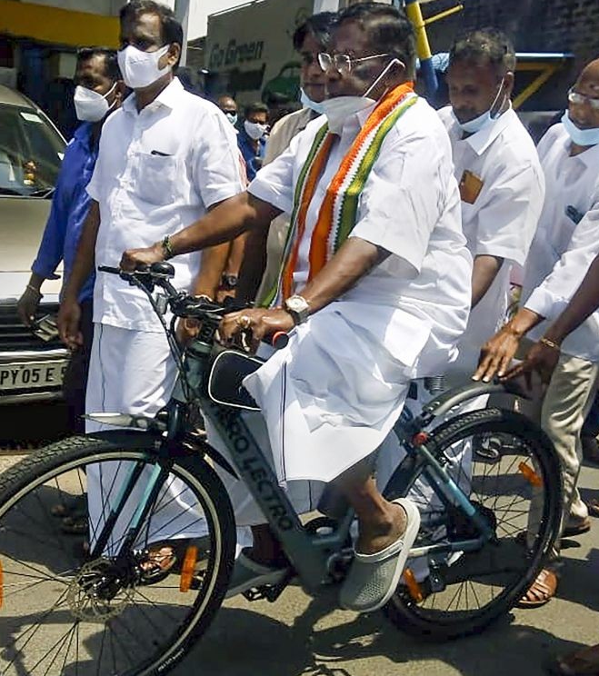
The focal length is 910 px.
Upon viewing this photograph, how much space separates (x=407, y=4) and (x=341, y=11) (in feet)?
24.4

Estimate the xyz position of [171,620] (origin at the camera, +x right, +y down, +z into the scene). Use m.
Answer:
(-0.38, 0.84, 2.72)

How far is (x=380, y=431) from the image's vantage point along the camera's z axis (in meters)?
2.47

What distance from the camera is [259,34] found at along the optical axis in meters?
17.9

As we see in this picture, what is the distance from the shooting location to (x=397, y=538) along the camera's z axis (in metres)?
2.68

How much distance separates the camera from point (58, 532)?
139 inches

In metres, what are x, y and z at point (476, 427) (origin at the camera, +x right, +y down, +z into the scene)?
(0.58, 0.29, 2.98)

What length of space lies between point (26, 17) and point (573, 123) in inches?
543

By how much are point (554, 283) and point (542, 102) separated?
1070cm

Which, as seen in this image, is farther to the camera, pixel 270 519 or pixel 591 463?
pixel 591 463

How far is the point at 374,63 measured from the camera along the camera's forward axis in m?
2.50

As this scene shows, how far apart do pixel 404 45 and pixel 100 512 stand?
161 cm

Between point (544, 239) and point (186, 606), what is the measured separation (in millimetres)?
1995

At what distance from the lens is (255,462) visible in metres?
2.56

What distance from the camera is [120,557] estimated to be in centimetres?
246

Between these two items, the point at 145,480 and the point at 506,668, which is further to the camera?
the point at 506,668

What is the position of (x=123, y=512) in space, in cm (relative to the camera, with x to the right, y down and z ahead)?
(-47, 47, 242)

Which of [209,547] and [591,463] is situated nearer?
[209,547]

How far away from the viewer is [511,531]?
11.5 ft

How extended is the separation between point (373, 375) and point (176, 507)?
671mm

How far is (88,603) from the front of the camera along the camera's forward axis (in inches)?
98.2

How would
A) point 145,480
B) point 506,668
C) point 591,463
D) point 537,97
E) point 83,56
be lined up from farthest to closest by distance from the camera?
1. point 537,97
2. point 591,463
3. point 83,56
4. point 506,668
5. point 145,480

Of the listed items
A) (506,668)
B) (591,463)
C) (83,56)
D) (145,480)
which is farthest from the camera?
(591,463)
